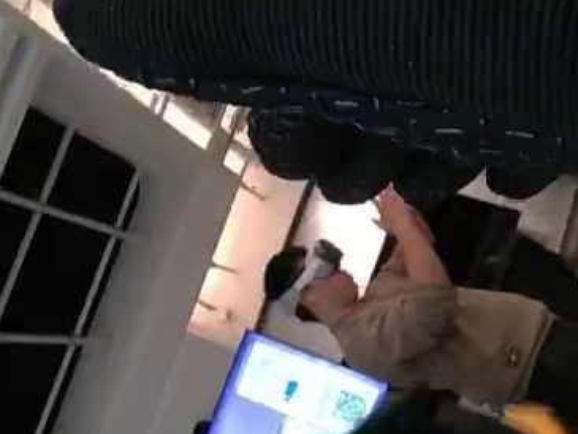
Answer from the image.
Q1. How much distance separates the camera from point <420, 312> (meters)?
A1. about 1.30 meters

Q2. Camera distance of point <493, 11> (meters)?
A2. about 0.08 meters

Q3. Is it point <524, 395> or point <450, 433> that's farther from the camera?
A3. point <524, 395>

